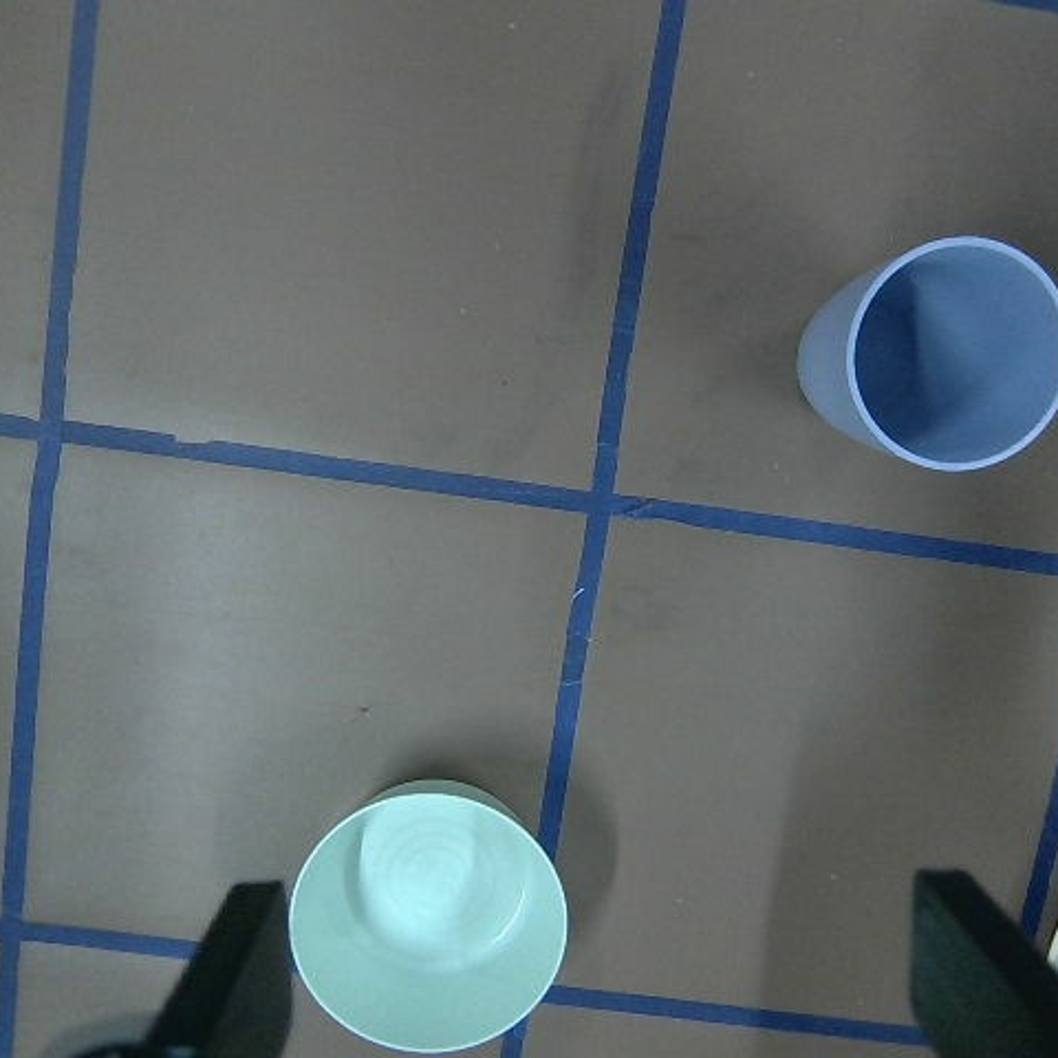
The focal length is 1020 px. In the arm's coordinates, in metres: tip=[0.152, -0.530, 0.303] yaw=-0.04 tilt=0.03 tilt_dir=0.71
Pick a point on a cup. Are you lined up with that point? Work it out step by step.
Cup: at (937, 358)
Going straight down, the gripper lands at: (534, 609)
Offset right in the image ≈ 0.167 m
Offset up in the image ≈ 0.105 m
Image right, in the arm's axes = (cos(yaw), sin(yaw)) = (cos(-0.04), sin(-0.04)) = (0.999, -0.040)
Image up, in the arm's axes = (-sin(yaw), cos(yaw)) = (0.040, 0.999)
Move = offset right * image right + offset up * image up = 0.167 * (0.999, -0.040) + 0.105 * (0.040, 0.999) = (0.171, 0.098) m
Target = tip + move = (0.152, -0.530) + (0.171, 0.098) = (0.323, -0.432) m
Distance to move = sqrt(0.171^2 + 0.098^2) = 0.197 m
Lined up (within 0.02 m)? 0.197 >= 0.02, so no
